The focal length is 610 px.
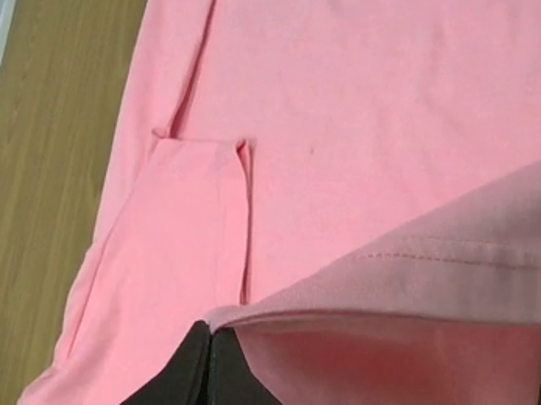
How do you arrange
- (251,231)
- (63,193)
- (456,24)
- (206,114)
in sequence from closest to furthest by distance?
1. (456,24)
2. (251,231)
3. (206,114)
4. (63,193)

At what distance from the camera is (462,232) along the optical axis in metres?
0.198

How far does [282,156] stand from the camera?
36.0cm

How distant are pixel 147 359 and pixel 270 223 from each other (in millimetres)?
120

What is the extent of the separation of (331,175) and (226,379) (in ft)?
0.789

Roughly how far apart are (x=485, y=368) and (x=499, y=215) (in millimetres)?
58

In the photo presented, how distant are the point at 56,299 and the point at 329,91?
272mm

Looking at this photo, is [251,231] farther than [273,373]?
Yes

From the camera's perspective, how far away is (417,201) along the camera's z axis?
29.8cm

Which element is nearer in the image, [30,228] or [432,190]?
[432,190]

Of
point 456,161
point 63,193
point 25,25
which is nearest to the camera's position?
point 456,161

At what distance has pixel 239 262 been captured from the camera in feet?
1.164

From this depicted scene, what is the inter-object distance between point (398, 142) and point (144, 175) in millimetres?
188

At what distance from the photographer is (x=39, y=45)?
0.609 meters

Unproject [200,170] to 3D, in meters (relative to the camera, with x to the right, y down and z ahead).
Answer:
(-0.045, -0.020, 0.394)

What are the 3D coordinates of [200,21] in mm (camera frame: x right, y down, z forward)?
(-50, -127, 441)

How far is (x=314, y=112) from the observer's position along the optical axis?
354 mm

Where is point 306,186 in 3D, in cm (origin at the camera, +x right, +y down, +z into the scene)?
(1.9, -0.9, 34.2)

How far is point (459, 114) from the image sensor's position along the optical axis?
0.975ft

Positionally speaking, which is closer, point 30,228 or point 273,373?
point 273,373

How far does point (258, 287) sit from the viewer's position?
13.51 inches

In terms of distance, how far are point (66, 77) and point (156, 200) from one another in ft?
0.700

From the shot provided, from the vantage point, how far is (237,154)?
373 millimetres
